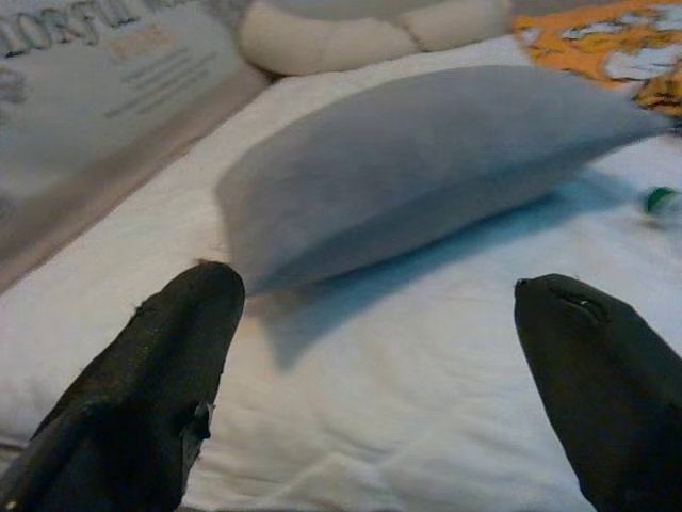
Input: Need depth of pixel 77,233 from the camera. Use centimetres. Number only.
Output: 65.4
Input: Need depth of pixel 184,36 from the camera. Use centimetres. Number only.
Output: 92.5
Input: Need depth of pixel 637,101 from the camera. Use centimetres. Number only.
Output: 55.2
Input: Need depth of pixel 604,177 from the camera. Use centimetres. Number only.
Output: 48.9
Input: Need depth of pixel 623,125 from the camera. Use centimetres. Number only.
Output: 38.8
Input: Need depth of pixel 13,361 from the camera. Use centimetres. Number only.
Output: 45.3
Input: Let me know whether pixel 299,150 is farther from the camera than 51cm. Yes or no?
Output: no
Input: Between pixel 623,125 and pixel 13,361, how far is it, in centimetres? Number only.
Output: 64.5
